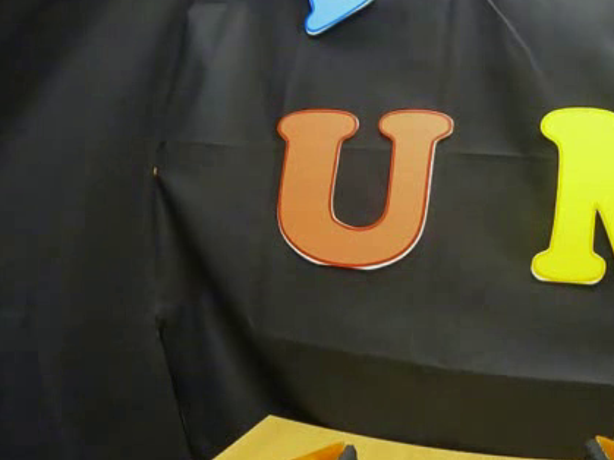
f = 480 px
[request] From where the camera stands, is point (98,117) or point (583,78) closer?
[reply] That would be point (583,78).
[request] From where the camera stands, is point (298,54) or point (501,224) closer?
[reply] That would be point (501,224).
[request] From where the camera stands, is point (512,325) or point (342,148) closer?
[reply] That would be point (512,325).
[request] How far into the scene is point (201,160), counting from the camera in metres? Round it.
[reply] 0.79 m from the camera.
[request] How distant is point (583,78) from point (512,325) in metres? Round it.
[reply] I get 0.43 m.
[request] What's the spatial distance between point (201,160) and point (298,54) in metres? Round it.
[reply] About 0.26 m, straight-line.
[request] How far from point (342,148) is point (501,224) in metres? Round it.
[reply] roughly 0.28 m
